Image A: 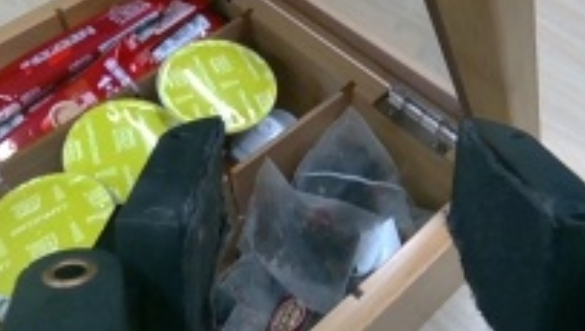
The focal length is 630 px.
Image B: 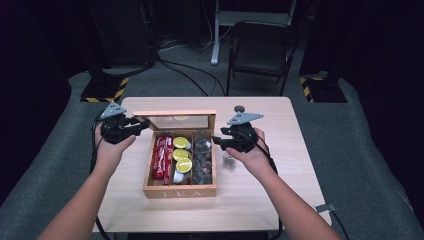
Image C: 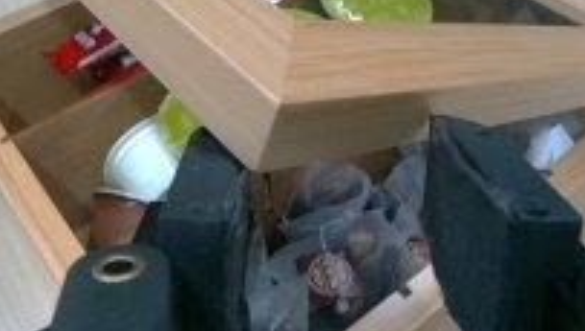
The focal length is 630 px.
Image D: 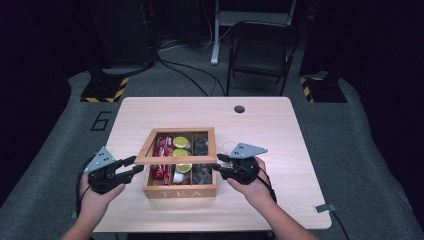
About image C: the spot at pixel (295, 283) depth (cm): 19.3
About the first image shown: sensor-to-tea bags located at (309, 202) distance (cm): 24.2
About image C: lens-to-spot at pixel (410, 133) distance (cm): 10.0
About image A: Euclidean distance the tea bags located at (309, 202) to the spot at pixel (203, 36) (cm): 11.0
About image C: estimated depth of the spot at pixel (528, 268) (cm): 7.2
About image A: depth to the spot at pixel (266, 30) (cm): 30.3
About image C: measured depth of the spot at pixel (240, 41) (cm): 8.6
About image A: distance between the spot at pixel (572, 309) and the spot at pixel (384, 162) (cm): 18.5
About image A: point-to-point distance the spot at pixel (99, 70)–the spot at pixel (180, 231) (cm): 23.0
